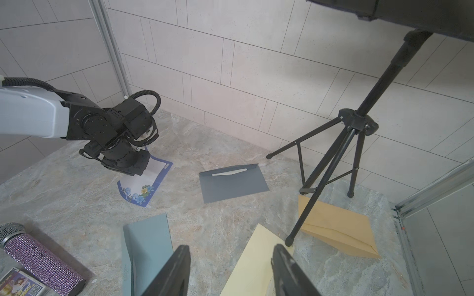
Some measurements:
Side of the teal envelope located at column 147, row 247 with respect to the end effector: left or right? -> Left.
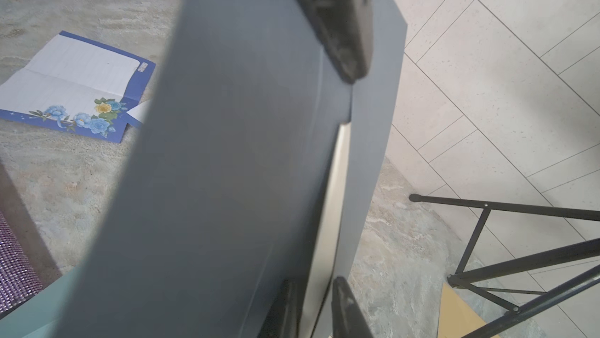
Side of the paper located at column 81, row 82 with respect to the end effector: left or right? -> Left.
